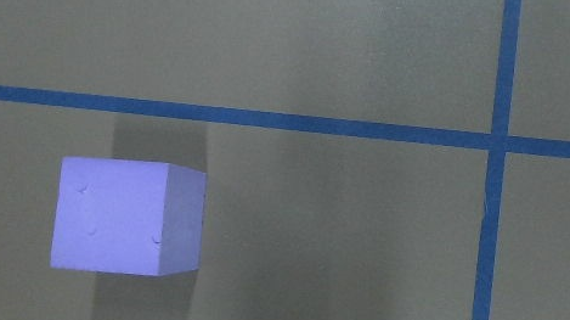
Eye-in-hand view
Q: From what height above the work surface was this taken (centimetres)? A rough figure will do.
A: 35 centimeters.
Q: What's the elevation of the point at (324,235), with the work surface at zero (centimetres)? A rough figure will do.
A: 0 centimeters.
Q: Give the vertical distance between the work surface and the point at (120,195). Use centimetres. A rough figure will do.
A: 6 centimeters.
